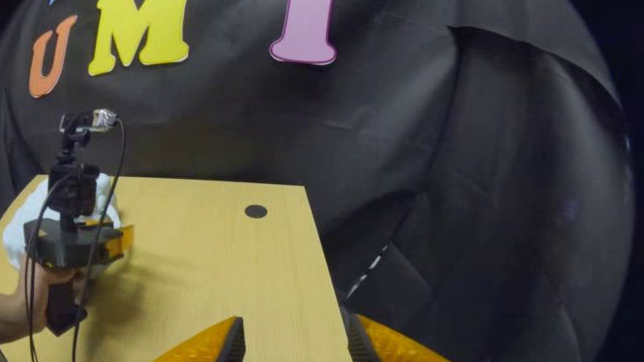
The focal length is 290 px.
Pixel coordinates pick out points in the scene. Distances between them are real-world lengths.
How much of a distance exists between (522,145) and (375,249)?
0.693 metres

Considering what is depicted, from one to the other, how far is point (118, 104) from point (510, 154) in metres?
1.080

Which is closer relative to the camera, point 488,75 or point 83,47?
point 83,47

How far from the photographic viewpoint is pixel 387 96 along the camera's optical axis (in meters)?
0.807

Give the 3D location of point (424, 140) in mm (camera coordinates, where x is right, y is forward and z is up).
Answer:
(334, 904, 159)

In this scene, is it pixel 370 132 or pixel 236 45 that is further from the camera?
pixel 370 132

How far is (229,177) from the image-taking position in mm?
826

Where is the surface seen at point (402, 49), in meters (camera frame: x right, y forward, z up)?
(0.239, 0.745, 0.439)

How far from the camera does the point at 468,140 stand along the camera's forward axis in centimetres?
81.3

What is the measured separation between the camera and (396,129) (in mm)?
863

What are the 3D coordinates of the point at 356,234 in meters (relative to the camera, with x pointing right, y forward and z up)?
(0.127, 1.025, -0.211)

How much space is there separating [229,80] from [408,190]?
0.689 meters

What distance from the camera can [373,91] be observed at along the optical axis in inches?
31.12

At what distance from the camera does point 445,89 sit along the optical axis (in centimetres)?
83.7

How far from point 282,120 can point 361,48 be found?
12.60 inches

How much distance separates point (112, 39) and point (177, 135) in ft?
1.304

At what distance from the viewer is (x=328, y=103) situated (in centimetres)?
77.9

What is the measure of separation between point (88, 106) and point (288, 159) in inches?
24.90

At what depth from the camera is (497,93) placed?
2.292 feet

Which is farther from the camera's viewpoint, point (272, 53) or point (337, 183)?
point (337, 183)

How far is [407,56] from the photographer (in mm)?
758
